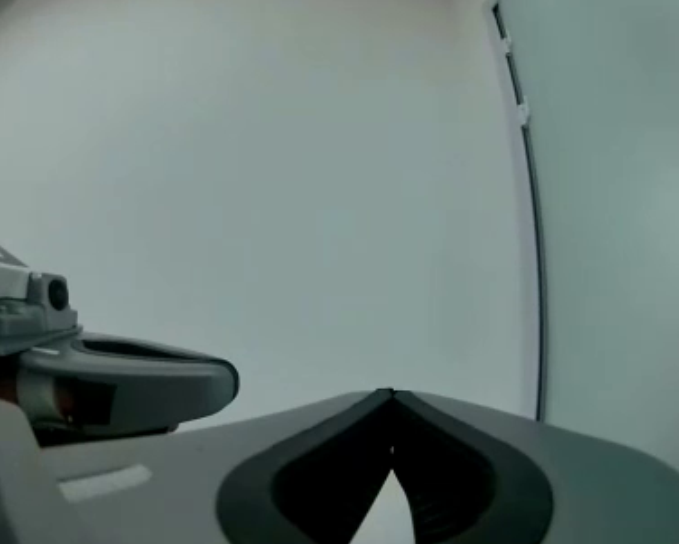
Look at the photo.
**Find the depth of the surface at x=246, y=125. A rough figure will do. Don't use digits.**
seventy-eight centimetres

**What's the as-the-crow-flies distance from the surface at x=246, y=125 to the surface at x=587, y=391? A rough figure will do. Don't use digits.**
one hundred sixteen centimetres

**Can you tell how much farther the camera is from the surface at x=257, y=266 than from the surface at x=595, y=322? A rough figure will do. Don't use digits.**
thirty-two centimetres

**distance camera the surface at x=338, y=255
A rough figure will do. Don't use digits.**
seventy-six centimetres

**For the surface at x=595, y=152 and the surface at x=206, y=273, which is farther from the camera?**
the surface at x=206, y=273

